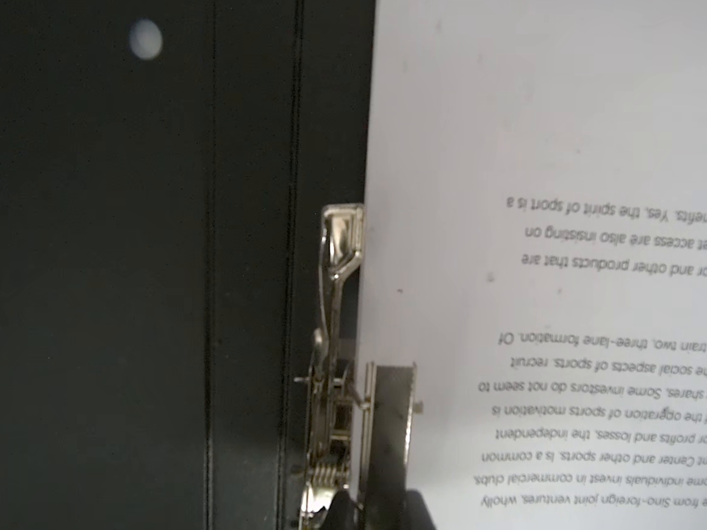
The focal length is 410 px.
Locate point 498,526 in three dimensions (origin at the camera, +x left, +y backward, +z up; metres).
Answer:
(-0.041, -0.111, -0.070)

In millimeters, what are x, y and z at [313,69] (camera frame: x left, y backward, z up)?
(9, -97, 42)

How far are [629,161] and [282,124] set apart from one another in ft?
0.278

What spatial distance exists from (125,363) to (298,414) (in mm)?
45

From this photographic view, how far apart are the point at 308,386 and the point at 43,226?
0.073 m

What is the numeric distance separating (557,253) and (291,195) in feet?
0.222

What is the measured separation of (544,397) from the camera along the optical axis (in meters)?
0.106

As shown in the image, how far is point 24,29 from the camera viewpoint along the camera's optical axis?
9.7cm

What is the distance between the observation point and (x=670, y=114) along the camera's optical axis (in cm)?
9.6

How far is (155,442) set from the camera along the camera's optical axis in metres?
0.110

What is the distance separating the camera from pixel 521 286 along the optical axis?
10.2 centimetres

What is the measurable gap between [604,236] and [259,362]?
93 mm

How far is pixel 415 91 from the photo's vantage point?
0.316 ft

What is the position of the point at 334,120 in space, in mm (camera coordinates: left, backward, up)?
(4, -99, 32)

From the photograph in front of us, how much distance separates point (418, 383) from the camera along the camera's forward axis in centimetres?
10.5

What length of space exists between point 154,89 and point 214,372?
6.5 cm

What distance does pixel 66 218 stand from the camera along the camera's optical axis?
0.103m

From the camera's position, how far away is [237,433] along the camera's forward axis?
0.110 m
